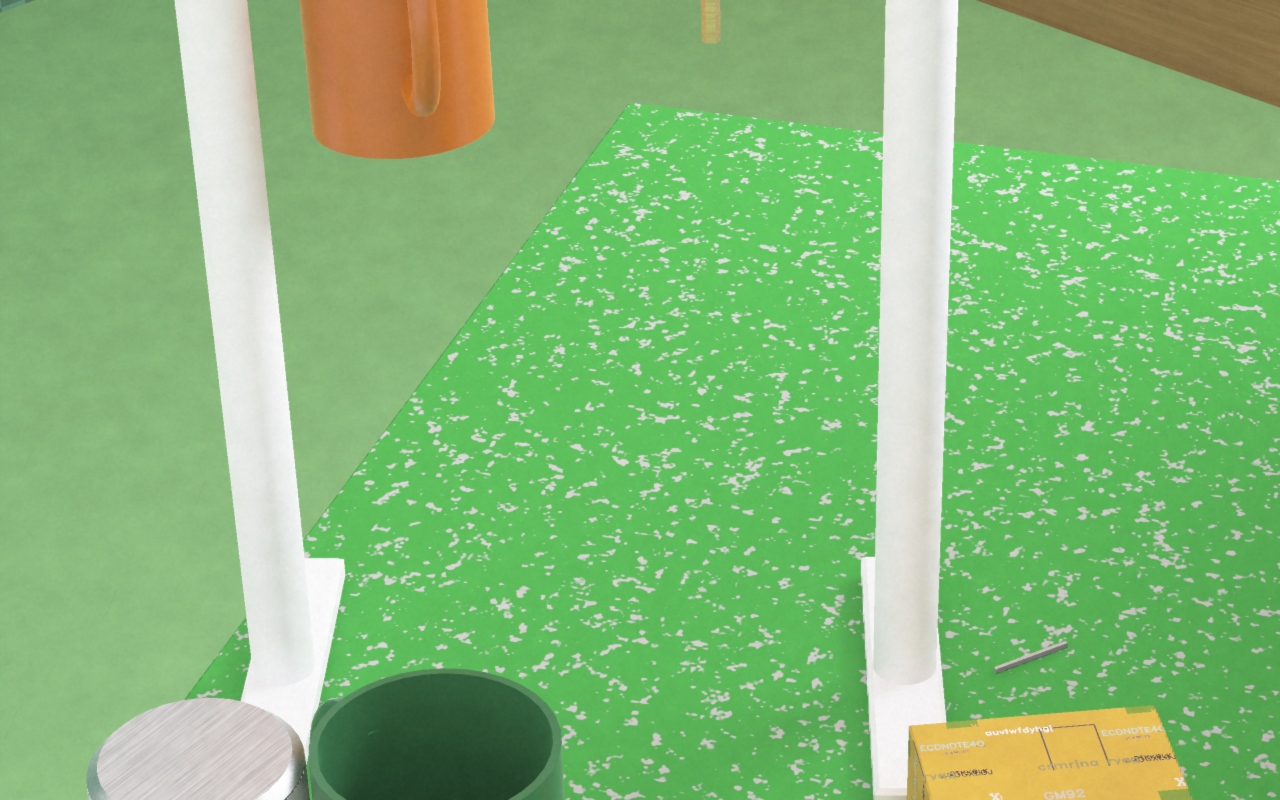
For this image, determine the depth of the spot at pixel x=887, y=658. Measure in feet. Roughly is fine. Leave out the unit.
Answer:
4
The spot at pixel x=445, y=728 from the spot at pixel x=856, y=154, distance? Measure in feet. Roughly is fine. Leave out the unit.
Answer:
2
Between the spot at pixel x=105, y=590 and the spot at pixel x=476, y=231, what's closest to the camera?
Answer:
spot at pixel x=105, y=590
What's the distance between the spot at pixel x=105, y=590 and the spot at pixel x=569, y=364? Measure in feet. Roughly is fine. Leave out the unit.
Answer:
5
